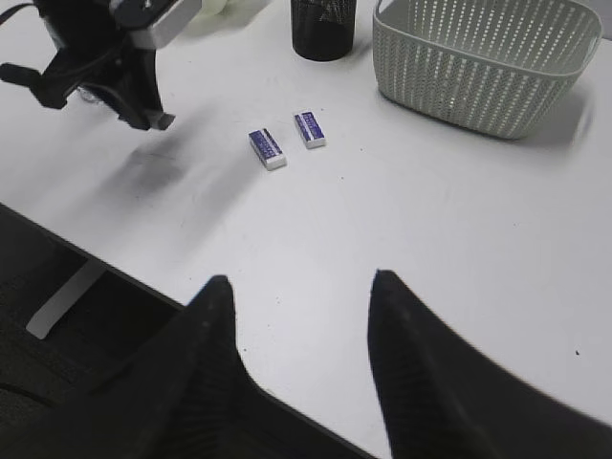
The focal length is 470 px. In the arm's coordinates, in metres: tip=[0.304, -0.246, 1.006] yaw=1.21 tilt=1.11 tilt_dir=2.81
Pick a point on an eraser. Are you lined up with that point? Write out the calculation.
Eraser: at (266, 147)
Spot straight below the gripper: below the image
Gap right in the image ≈ -0.042 m
Gap up in the image ≈ 0.284 m
Image right, in the arm's axes = (cos(yaw), sin(yaw)) = (cos(1.21), sin(1.21)) = (0.353, 0.936)
Image up, in the arm's axes = (-sin(yaw), cos(yaw)) = (-0.936, 0.353)
Move = gap right · image right + gap up · image up = -0.042 · (0.353, 0.936) + 0.284 · (-0.936, 0.353) = (-0.281, 0.061) m
Goal = tip + move = (0.304, -0.246) + (-0.281, 0.061) = (0.023, -0.185) m
Distance to move = √((-0.281)² + 0.061²) = 0.288 m
Lined up (within 0.02 m)? 0.288 ≥ 0.02, so no
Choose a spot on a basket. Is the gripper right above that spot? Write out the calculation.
Basket: at (485, 66)
Spot straight below the gripper: below the image
Gap right in the image ≈ 0.160 m
Gap up in the image ≈ 0.306 m
Image right, in the arm's axes = (cos(yaw), sin(yaw)) = (cos(1.21), sin(1.21)) = (0.353, 0.936)
Image up, in the arm's axes = (-sin(yaw), cos(yaw)) = (-0.936, 0.353)
Move = gap right · image right + gap up · image up = 0.160 · (0.353, 0.936) + 0.306 · (-0.936, 0.353) = (-0.230, 0.258) m
Goal = tip + move = (0.304, -0.246) + (-0.230, 0.258) = (0.074, 0.012) m
Distance to move = √((-0.230)² + 0.258²) = 0.346 m
Lined up (within 0.02 m)? 0.346 ≥ 0.02, so no
